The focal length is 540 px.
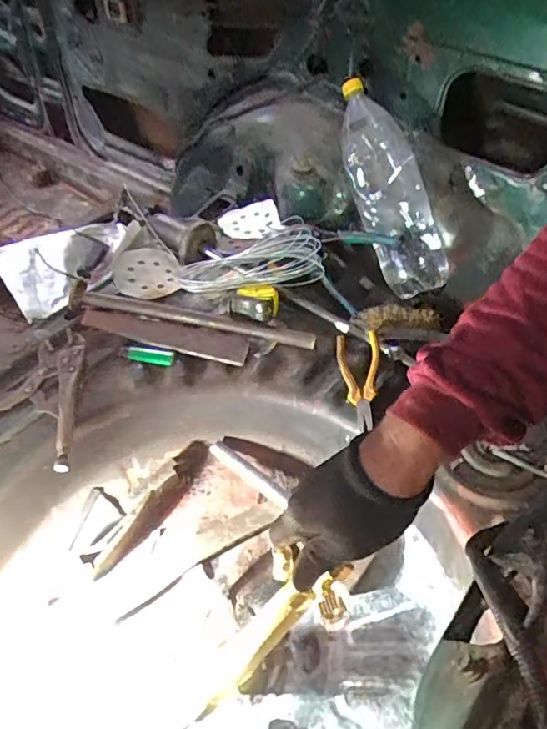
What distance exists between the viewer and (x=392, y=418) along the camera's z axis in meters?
0.40

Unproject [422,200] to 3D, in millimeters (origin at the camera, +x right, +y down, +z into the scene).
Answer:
(233, -257, 845)

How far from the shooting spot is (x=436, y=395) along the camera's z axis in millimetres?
383

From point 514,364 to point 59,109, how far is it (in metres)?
1.88

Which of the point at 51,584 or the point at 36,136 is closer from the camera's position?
the point at 51,584

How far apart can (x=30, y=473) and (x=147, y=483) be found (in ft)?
0.51

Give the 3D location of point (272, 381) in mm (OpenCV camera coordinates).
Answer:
(-2, 25, 776)

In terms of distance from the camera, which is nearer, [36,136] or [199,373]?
[199,373]

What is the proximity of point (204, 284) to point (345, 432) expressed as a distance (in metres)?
0.31

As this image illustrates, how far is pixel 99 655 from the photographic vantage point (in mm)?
664

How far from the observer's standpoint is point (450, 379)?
0.37 metres

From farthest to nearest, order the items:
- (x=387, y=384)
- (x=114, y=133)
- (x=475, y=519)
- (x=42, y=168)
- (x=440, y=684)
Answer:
(x=42, y=168)
(x=114, y=133)
(x=387, y=384)
(x=475, y=519)
(x=440, y=684)

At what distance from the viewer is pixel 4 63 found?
2.09 m

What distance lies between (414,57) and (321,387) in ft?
1.67

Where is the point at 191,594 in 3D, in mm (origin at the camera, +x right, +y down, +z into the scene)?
(-106, 297, 699)

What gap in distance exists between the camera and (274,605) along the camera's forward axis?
0.69m

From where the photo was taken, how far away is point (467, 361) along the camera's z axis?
0.37 metres

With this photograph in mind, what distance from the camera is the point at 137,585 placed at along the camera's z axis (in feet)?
2.35

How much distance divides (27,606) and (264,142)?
81.5 cm

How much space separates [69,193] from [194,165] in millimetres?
871

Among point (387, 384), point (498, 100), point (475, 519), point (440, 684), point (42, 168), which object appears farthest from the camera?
point (42, 168)

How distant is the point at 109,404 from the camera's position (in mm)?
753

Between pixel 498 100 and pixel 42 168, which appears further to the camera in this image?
pixel 42 168
